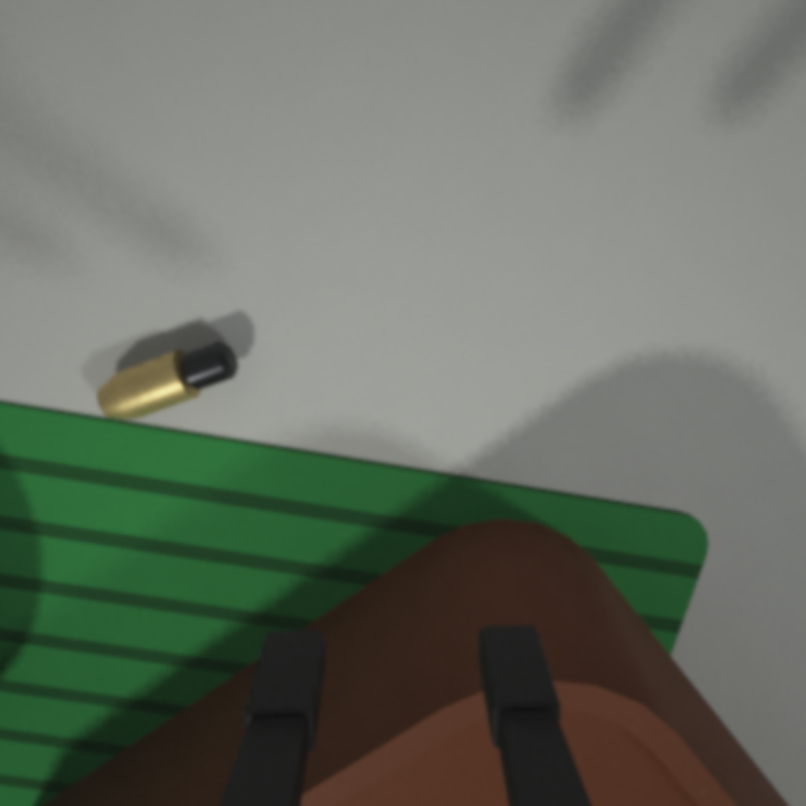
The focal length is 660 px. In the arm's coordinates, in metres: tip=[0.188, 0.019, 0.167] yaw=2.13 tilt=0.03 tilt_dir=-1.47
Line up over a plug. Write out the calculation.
Plug: at (165, 380)
Spot straight below the gripper: (406, 423)
Error right in the picture ≈ -0.067 m
Error up in the picture ≈ 0.019 m
Picture right, in the arm's axes = (cos(yaw), sin(yaw)) = (cos(2.13), sin(2.13)) = (-0.531, 0.848)
Picture up, in the arm's axes = (-sin(yaw), cos(yaw)) = (-0.848, -0.531)
Move = error right × picture right + error up × picture up = -0.067 × (-0.531, 0.848) + 0.019 × (-0.848, -0.531) = (0.019, -0.067) m
New position = tip + move = (0.188, 0.019) + (0.019, -0.067) = (0.207, -0.048) m
Distance to move = √(0.019² + (-0.067)²) = 0.070 m
Lined up to begin with (within 0.02 m)? 0.070 ≥ 0.02, so no
